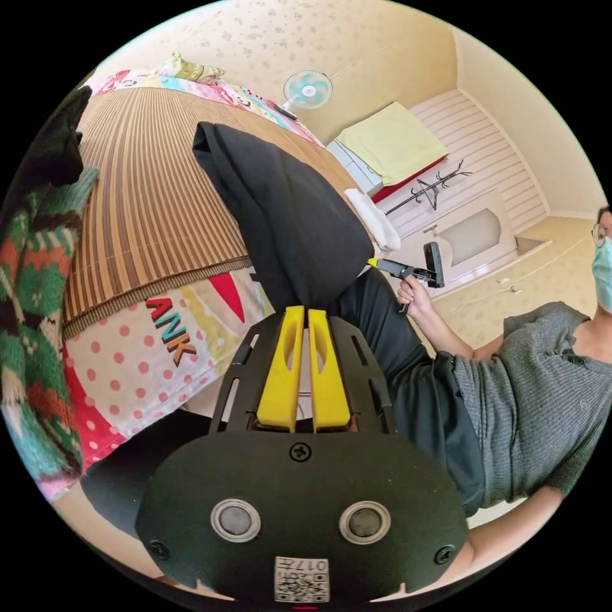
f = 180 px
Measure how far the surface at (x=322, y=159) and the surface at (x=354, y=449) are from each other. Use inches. 51.6 in.
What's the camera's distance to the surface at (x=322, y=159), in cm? 89.1 cm.
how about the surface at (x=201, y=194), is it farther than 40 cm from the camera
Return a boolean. False
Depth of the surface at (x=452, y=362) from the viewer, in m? 0.312 m.
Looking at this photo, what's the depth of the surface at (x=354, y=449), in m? 0.046 m.
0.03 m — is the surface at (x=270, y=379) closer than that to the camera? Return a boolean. False
